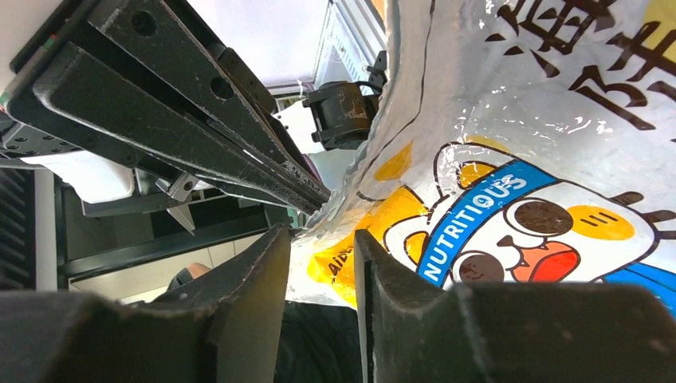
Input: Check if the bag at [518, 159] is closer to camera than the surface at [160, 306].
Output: no
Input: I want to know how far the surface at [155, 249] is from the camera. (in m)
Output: 3.351 metres
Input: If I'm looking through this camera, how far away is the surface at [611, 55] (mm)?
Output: 88 millimetres
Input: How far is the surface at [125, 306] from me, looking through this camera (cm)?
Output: 4.2 centimetres
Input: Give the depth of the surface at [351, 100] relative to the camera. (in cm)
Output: 43.4 centimetres
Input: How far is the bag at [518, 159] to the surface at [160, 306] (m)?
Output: 0.127 metres
